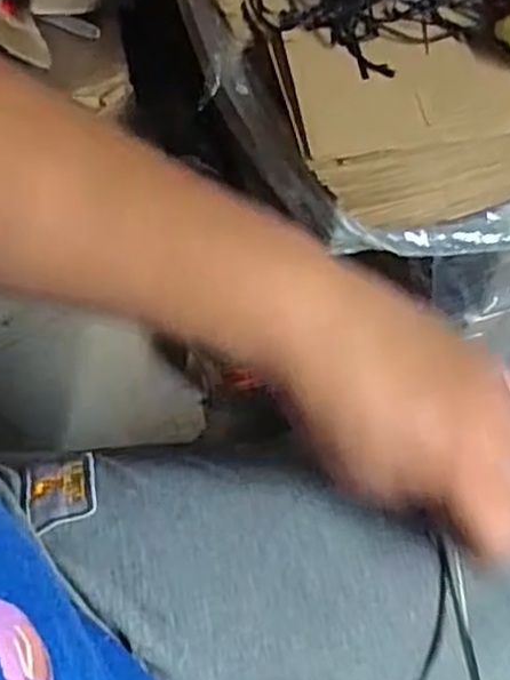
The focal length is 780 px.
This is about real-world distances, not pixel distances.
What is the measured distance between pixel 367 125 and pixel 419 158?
0.031 meters

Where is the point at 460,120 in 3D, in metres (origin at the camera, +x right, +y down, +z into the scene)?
(0.103, -0.110, 0.394)

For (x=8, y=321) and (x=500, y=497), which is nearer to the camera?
(x=500, y=497)

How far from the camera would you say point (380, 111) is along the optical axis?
396 millimetres

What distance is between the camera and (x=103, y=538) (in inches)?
12.77

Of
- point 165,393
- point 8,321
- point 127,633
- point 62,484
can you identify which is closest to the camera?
point 127,633

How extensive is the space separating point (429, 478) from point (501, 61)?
0.243 meters

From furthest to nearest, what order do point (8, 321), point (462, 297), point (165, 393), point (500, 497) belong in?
point (165, 393) > point (8, 321) > point (462, 297) > point (500, 497)

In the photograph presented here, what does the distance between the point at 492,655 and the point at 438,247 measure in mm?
198

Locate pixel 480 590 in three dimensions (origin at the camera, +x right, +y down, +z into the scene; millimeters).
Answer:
(93, 103, 324)

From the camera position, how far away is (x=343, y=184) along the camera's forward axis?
0.397 meters

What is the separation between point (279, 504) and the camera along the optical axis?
332 millimetres

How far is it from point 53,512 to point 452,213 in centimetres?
25.3

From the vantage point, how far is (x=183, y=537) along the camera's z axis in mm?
326

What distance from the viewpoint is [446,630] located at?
321 mm

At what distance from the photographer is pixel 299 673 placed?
1.022 feet

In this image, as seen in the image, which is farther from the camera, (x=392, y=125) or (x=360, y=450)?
(x=392, y=125)

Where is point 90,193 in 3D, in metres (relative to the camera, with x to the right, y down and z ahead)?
(-0.058, -0.051, 0.275)

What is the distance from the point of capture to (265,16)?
1.399 feet

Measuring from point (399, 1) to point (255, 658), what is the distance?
1.097ft

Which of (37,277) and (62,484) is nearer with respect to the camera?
(37,277)

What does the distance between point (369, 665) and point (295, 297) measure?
0.155 m

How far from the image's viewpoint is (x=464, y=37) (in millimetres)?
415
